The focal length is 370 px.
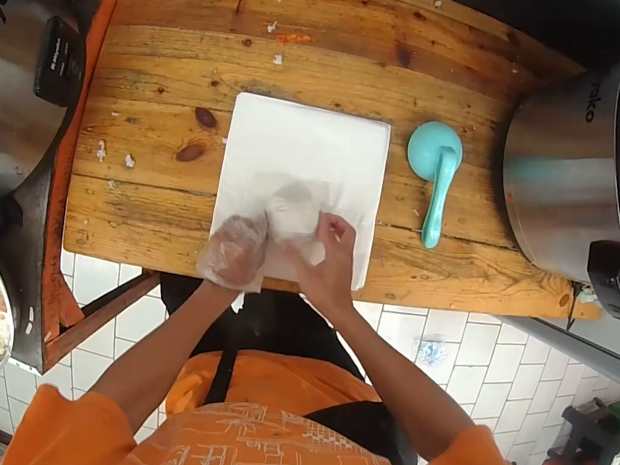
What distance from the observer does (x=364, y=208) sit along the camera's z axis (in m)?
0.604

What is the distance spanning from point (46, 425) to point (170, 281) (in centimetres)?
85.2

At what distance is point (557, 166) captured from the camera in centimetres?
42.8

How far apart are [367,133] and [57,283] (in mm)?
589

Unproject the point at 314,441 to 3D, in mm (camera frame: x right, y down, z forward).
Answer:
(6, 212, 335)

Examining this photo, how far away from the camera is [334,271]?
0.482 meters

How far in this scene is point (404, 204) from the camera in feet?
2.040

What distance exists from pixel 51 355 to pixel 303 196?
523 millimetres

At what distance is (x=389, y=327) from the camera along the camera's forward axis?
4.704 feet

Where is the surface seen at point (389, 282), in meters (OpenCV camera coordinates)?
(0.135, 0.085, 0.620)

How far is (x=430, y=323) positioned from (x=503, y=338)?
41.3 cm

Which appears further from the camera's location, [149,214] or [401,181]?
[401,181]

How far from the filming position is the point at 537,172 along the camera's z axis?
47.3 centimetres

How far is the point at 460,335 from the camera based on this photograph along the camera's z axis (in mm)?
1433

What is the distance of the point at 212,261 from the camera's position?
0.480 meters

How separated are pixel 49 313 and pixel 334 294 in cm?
47.5

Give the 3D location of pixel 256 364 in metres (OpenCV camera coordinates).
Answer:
(-0.080, 0.200, 0.533)

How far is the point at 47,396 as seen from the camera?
0.921 feet

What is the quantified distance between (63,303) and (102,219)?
18.7 centimetres
